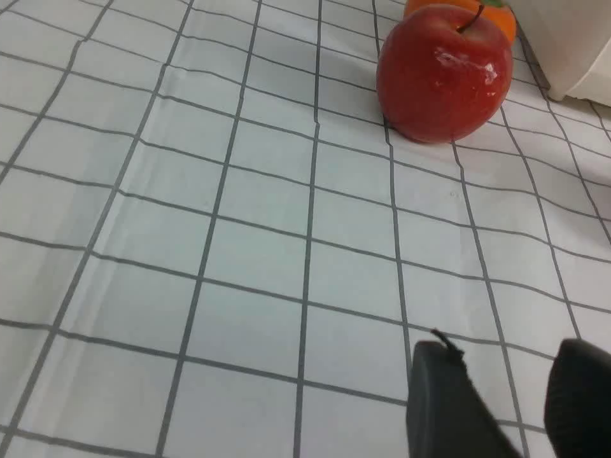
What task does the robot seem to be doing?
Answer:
Possibly reaching to pick up fruit
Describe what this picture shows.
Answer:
A shiny red fruit that looks like an apple sits in front of an orange one on a white cloth with a dark grid pattern, with part of a pale object at the upper right and black gripper fingers at the lower right.
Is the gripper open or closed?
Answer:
Open
Give the depth of the red apple at column 442, row 70 relative to the camera. Report lengths in centimetres. Return JSON.
Answer:
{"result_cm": 31.6}
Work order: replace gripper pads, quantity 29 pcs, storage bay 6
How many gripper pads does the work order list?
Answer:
29 pcs
Is the distance from the camera to the spot at pixel column 485, row 59 smaller than the distance from the camera to the spot at pixel column 407, row 308? Return JSON.
Answer:
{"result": false}
